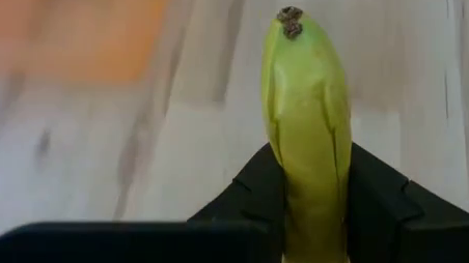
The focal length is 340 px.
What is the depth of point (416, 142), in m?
0.24
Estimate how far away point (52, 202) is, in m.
0.23
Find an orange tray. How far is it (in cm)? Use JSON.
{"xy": [60, 22], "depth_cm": 28.3}
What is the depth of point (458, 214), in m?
0.06
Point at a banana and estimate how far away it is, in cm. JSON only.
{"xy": [304, 88], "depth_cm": 7.7}
